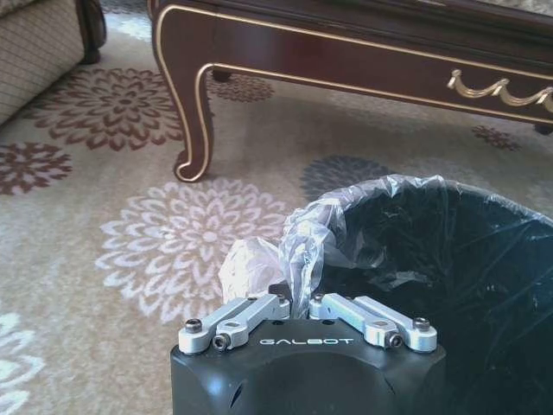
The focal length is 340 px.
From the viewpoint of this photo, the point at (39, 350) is 510 mm away.
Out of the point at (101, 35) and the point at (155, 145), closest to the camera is the point at (155, 145).
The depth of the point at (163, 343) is 548 mm.
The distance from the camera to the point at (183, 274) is 653 mm.
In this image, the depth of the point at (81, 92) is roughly 1085 mm.
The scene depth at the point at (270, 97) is 1308 mm.
